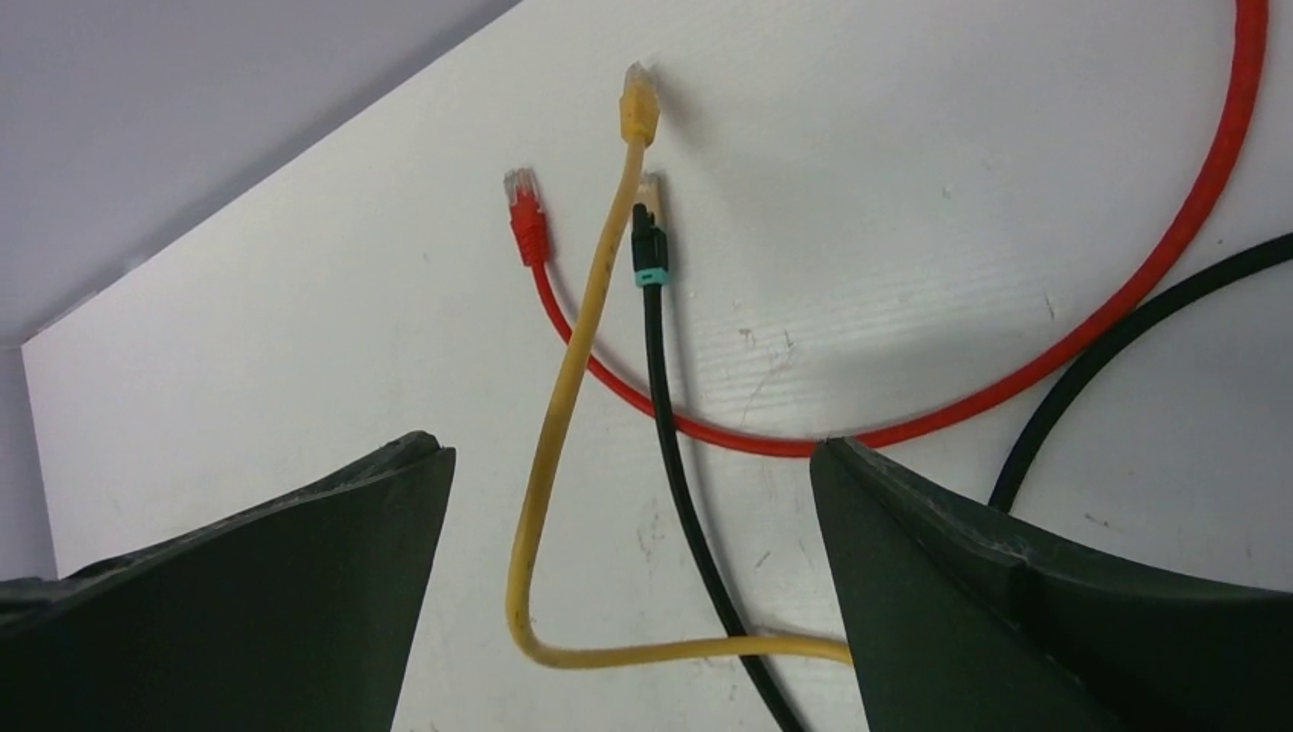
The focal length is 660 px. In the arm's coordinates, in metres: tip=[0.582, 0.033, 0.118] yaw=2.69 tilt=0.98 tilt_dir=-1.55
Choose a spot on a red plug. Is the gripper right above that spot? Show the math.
Red plug: at (519, 182)
Where the gripper would land: (793, 406)
Error right in the image ≈ -0.124 m
Error up in the image ≈ 0.092 m
Image right, in the arm's axes = (cos(yaw), sin(yaw)) = (cos(2.69), sin(2.69)) = (-0.900, 0.436)
Image up, in the arm's axes = (-sin(yaw), cos(yaw)) = (-0.436, -0.900)
Move = error right · image right + error up · image up = -0.124 · (-0.900, 0.436) + 0.092 · (-0.436, -0.900) = (0.071, -0.137) m
Goal = tip + move = (0.582, 0.033) + (0.071, -0.137) = (0.653, -0.104) m
Length of the move = √(0.071² + (-0.137)²) = 0.154 m
Lined up (within 0.02 m)? 0.154 ≥ 0.02, so no
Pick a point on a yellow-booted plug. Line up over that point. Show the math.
Yellow-booted plug: at (639, 105)
Where the gripper would land: (793, 406)
Error right in the image ≈ -0.048 m
Error up in the image ≈ 0.106 m
Image right, in the arm's axes = (cos(yaw), sin(yaw)) = (cos(2.69), sin(2.69)) = (-0.900, 0.436)
Image up, in the arm's axes = (-sin(yaw), cos(yaw)) = (-0.436, -0.900)
Move = error right · image right + error up · image up = -0.048 · (-0.900, 0.436) + 0.106 · (-0.436, -0.900) = (-0.003, -0.116) m
Goal = tip + move = (0.582, 0.033) + (-0.003, -0.116) = (0.579, -0.083) m
Length of the move = √((-0.003)² + (-0.116)²) = 0.116 m
Lined up before moving (within 0.02 m)? 0.116 ≥ 0.02, so no
